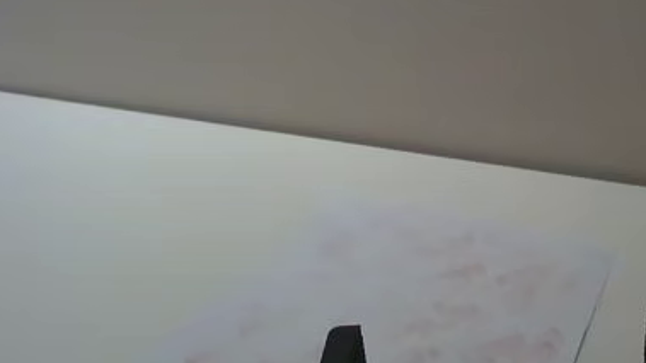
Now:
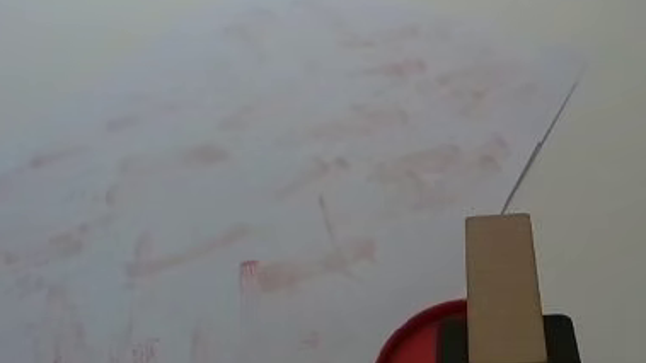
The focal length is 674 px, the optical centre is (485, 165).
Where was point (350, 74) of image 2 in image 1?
[426, 276]
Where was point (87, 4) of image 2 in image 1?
[202, 226]
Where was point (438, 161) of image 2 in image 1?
[510, 346]
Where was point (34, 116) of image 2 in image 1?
[179, 324]
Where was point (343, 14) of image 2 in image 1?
[411, 226]
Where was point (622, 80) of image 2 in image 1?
[644, 271]
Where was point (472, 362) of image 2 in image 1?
out of view
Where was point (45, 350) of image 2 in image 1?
out of view
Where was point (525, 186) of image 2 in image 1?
out of view
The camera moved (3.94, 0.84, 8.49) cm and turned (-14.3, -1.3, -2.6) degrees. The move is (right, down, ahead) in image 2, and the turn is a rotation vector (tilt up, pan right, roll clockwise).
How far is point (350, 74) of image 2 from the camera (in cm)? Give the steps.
Match in image 1: (426, 276)
Lens distortion: small
With the camera's turn undone = (426, 276) rotated by (14.3, 1.3, 2.6) degrees = (441, 104)
Parallax in x = 441 - 350 = 91 px
Pixels from centre = 441 - 485 = -44 px
Depth = (focal length · move right - pixels from centre · move ahead) / parallax = (674 · 3.94 - (-44) · 8.49) / 91 = (2655.56 - (-373.56)) / 91 = 3029.12 / 91 = 33.3 cm
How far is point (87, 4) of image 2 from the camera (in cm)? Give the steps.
Match in image 1: (202, 226)
Lens distortion: small
With the camera's turn undone = (202, 226) rotated by (14.3, 1.3, 2.6) degrees = (218, 44)
Parallax in x = 218 - 87 = 131 px
Pixels from centre = 218 - 485 = -267 px
Depth = (focal length · move right - pixels from centre · move ahead) / parallax = (674 · 3.94 - (-267) · 8.49) / 131 = (2655.56 - (-2266.83)) / 131 = 4922.39 / 131 = 37.6 cm
